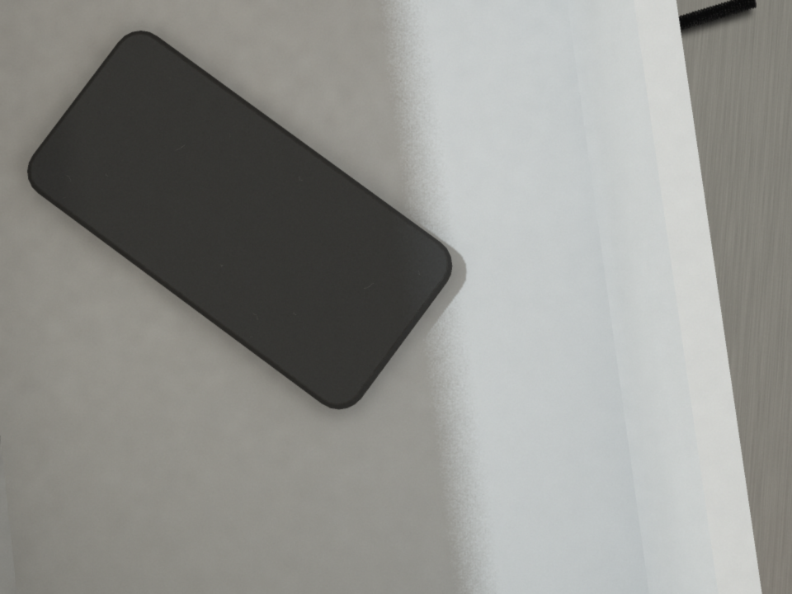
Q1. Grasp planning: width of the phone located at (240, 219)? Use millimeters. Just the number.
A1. 76

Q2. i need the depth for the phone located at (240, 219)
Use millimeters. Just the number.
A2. 726

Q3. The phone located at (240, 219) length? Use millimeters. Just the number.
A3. 157

